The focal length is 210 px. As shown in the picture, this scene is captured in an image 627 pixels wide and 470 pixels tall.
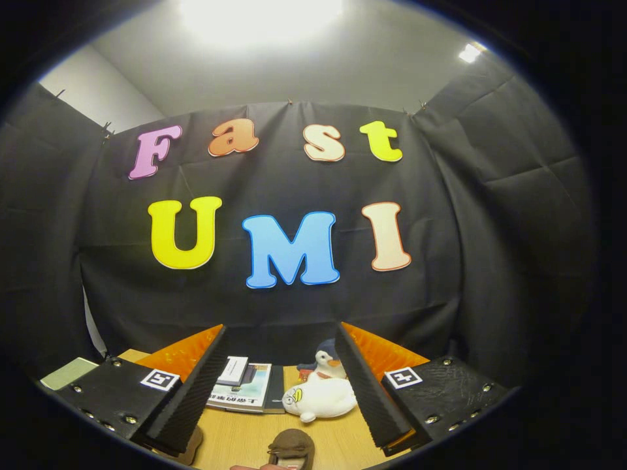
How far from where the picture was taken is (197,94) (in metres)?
2.13

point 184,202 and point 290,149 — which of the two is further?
point 290,149

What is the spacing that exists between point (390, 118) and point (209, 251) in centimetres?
126.0

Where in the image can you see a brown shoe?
(290, 448)

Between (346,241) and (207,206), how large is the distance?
1.891 feet

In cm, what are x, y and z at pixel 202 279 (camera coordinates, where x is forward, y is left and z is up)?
(72.2, 42.1, -19.6)

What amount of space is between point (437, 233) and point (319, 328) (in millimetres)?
666

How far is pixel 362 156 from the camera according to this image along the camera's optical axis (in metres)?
0.93

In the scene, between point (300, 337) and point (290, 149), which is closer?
point (300, 337)

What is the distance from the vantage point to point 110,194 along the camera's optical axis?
0.72 metres

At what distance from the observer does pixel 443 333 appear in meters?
0.71

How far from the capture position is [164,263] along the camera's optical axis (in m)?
0.70

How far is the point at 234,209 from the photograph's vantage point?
80.1 centimetres

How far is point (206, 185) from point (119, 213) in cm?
49.1

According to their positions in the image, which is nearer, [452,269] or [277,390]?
[277,390]

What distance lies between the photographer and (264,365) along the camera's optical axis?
55.2 cm

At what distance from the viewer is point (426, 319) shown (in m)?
0.73

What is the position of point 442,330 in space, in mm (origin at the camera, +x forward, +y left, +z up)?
(710, -575, -451)
